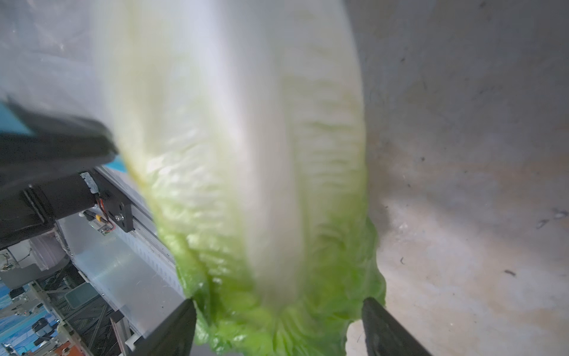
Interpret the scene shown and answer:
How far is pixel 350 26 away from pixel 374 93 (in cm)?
3.4

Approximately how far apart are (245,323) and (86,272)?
2.825 ft

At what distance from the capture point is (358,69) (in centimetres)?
10.9

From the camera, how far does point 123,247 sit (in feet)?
1.33

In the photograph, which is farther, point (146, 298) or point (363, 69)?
point (146, 298)

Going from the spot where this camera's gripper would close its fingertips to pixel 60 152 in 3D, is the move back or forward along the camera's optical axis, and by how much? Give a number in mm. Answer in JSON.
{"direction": "back", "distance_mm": 35}

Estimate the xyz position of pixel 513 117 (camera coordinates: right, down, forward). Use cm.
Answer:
(10.1, -2.8, 8.6)

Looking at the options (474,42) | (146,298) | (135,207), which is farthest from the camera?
(146,298)

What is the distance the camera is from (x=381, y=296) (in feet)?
0.38

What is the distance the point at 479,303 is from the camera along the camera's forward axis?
0.392ft

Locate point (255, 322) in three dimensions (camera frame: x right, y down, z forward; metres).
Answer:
(-0.011, 0.053, 0.085)

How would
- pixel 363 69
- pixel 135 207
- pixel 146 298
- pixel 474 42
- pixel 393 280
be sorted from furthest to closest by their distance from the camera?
pixel 146 298 > pixel 135 207 > pixel 393 280 > pixel 363 69 > pixel 474 42

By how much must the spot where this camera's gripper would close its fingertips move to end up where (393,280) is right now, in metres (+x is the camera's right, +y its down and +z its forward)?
(0.081, 0.012, 0.049)

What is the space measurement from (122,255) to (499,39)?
23.01 inches

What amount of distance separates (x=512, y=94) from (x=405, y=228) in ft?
0.25

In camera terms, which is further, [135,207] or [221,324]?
[135,207]

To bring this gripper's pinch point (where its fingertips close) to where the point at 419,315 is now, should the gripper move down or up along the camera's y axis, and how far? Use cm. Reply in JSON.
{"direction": "down", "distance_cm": 3.5}

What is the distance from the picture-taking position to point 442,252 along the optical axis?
0.12m

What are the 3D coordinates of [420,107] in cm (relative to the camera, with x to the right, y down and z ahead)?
(7.1, -3.8, 10.1)

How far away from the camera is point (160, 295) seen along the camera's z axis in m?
0.41

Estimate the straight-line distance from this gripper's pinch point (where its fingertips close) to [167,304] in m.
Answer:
0.41

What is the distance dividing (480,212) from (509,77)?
5.9cm

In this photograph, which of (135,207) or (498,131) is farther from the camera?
(135,207)

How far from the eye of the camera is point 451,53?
0.291ft

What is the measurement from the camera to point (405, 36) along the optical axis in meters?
0.09

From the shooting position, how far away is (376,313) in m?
0.08

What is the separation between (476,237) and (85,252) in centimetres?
82.3
